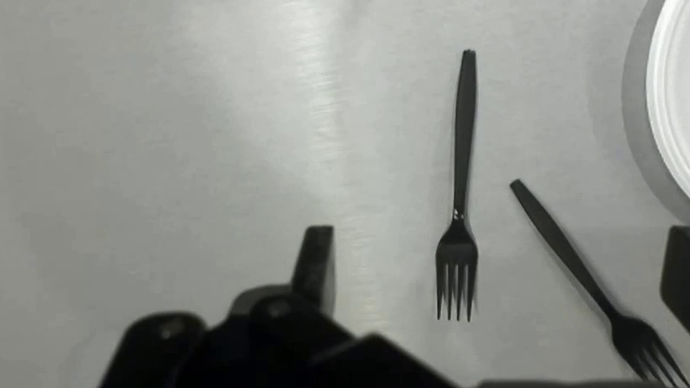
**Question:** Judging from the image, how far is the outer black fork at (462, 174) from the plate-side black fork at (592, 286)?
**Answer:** approximately 11.3 cm

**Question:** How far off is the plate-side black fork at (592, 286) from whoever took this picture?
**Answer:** approximately 39.6 cm

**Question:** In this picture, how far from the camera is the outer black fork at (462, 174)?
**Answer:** approximately 39.5 cm

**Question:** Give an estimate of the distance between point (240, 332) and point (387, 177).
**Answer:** approximately 29.9 cm

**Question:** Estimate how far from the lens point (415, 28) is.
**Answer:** approximately 37.9 cm

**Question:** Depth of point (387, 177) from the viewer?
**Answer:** approximately 41.0 cm

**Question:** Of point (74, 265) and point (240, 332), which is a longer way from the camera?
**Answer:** point (74, 265)

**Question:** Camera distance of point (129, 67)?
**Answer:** approximately 42.5 cm

